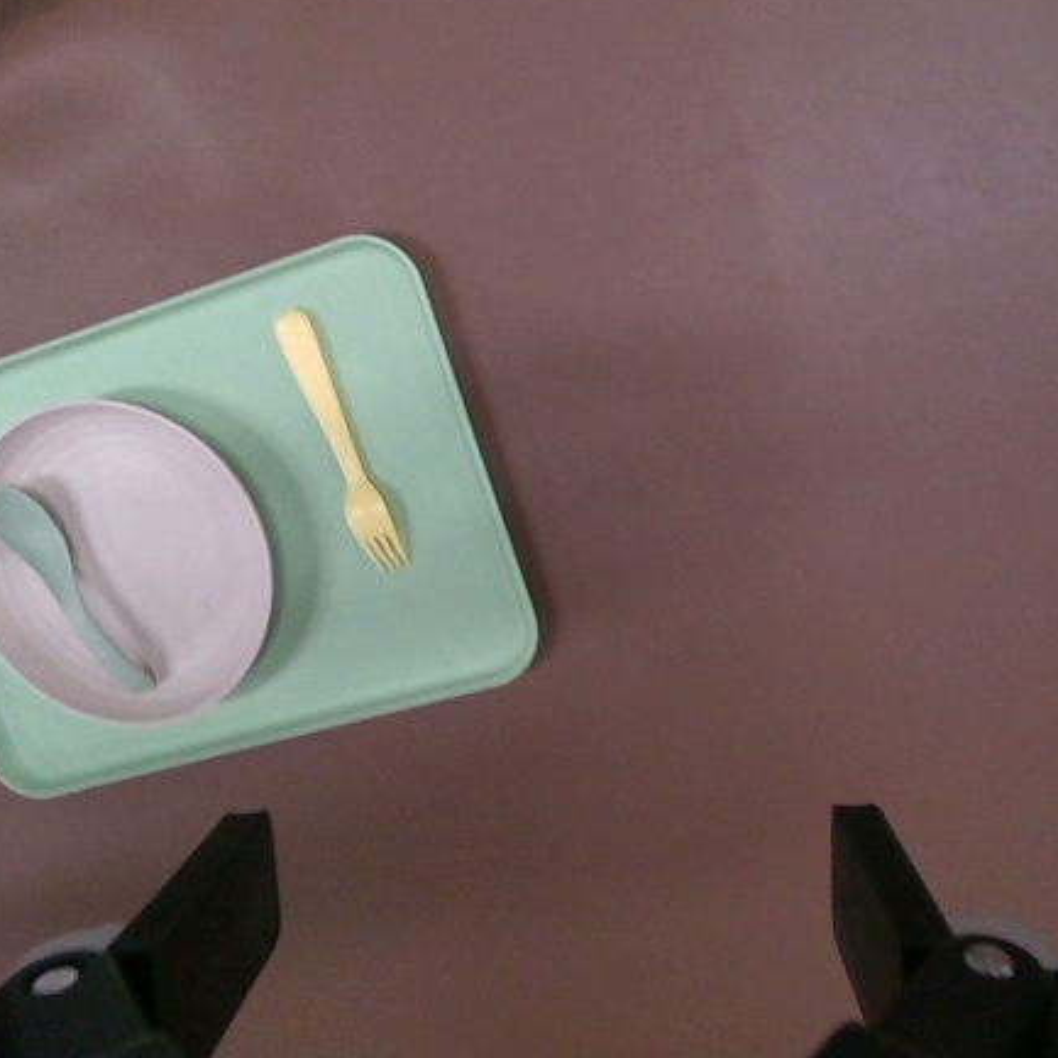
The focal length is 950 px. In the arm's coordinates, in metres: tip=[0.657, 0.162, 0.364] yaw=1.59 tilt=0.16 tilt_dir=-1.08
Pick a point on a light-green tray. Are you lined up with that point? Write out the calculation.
Light-green tray: pixel (362, 643)
Where the gripper would land: (687, 457)
Error right in the image ≈ -0.193 m
Error up in the image ≈ -0.114 m
Image right, in the arm's axes = (cos(yaw), sin(yaw)) = (cos(1.59), sin(1.59)) = (-0.019, 1.000)
Image up, in the arm's axes = (-sin(yaw), cos(yaw)) = (-1.000, -0.019)
Move = error right * image right + error up * image up = -0.193 * (-0.019, 1.000) + (-0.114) * (-1.000, -0.019) = (0.118, -0.191) m
New position = tip + move = (0.657, 0.162) + (0.118, -0.191) = (0.775, -0.029) m
Length of the move = sqrt(0.118^2 + (-0.191)^2) = 0.225 m
Lined up (within 0.02 m)? 0.225 >= 0.02, so no
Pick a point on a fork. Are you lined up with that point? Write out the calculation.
Fork: pixel (370, 519)
Where the gripper would land: (687, 457)
Error right in the image ≈ -0.182 m
Error up in the image ≈ -0.037 m
Image right, in the arm's axes = (cos(yaw), sin(yaw)) = (cos(1.59), sin(1.59)) = (-0.019, 1.000)
Image up, in the arm's axes = (-sin(yaw), cos(yaw)) = (-1.000, -0.019)
Move = error right * image right + error up * image up = -0.182 * (-0.019, 1.000) + (-0.037) * (-1.000, -0.019) = (0.040, -0.181) m
New position = tip + move = (0.657, 0.162) + (0.040, -0.181) = (0.697, -0.019) m
Length of the move = sqrt(0.040^2 + (-0.181)^2) = 0.185 m
Lined up (within 0.02 m)? 0.185 >= 0.02, so no
